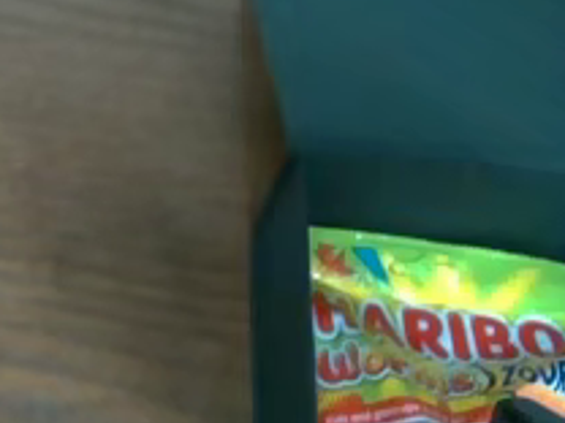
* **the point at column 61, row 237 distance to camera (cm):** 39
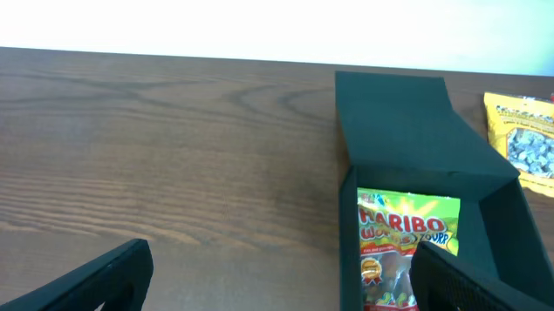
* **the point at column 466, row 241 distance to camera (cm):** 36
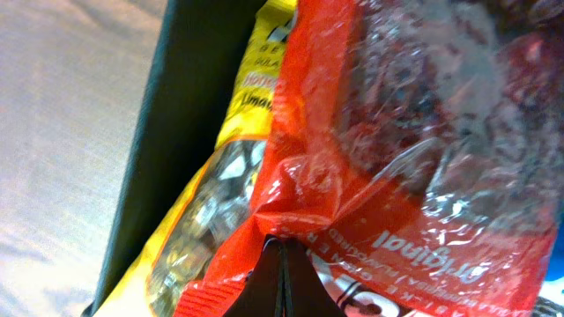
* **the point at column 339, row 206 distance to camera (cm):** 9
